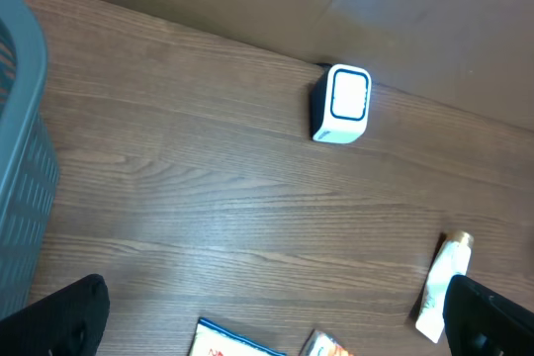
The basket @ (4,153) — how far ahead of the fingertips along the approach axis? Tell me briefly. 4.6 inches ahead.
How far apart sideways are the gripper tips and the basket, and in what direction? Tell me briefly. About 6.6 inches to the left, I think.
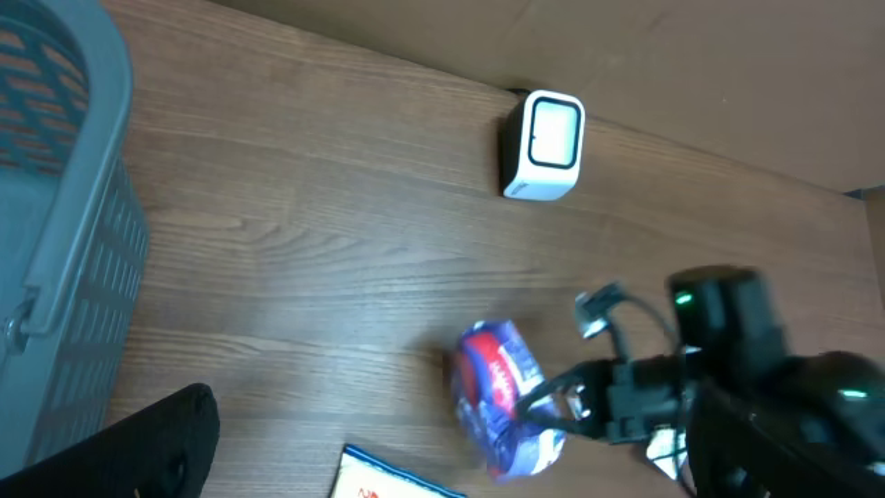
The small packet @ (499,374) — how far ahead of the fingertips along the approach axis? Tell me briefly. 10.2 inches ahead.
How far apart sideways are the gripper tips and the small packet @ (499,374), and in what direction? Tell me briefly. About 2.0 inches to the right, I think.
